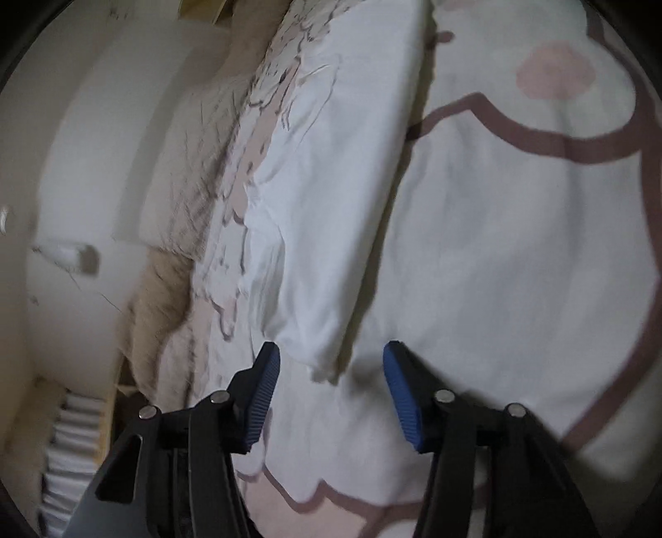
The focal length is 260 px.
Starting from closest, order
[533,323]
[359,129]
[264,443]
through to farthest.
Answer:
1. [533,323]
2. [359,129]
3. [264,443]

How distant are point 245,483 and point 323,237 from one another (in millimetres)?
314

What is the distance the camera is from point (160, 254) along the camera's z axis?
0.727m

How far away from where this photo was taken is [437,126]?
0.339 feet

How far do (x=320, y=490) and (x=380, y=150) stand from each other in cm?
21.4

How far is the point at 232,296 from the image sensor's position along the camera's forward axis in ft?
1.209

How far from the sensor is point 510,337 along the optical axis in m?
0.069

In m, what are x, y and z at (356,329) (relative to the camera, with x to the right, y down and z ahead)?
(0.015, 0.026, 0.135)

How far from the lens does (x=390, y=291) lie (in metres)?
0.119

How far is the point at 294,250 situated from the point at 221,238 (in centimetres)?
38.2

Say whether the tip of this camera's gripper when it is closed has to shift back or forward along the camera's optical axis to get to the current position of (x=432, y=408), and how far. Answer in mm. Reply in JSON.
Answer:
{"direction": "back", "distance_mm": 61}

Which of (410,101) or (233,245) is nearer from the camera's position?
(410,101)

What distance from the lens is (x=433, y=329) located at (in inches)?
3.77

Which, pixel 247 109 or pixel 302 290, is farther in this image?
pixel 247 109

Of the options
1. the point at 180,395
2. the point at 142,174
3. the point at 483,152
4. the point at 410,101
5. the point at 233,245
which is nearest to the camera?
the point at 483,152

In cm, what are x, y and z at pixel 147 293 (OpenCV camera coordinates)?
(-59.0, 3.7, 67.7)

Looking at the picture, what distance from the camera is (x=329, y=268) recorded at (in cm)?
13.8

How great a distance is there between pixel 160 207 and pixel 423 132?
0.862 m

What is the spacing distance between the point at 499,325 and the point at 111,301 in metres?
1.440

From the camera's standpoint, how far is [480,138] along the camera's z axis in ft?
0.274

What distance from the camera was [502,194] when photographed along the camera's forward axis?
7.6 centimetres

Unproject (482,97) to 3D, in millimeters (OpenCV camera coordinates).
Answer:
(74, -89, 81)

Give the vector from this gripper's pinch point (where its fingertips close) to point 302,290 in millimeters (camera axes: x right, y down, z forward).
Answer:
(-15, -30, 24)

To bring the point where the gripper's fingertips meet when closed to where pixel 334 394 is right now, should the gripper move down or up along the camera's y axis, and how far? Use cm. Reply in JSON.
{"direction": "down", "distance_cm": 3.2}

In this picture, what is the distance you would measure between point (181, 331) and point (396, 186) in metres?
0.759

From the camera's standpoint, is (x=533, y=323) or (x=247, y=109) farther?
(x=247, y=109)

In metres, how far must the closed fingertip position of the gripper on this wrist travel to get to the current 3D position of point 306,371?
0.049
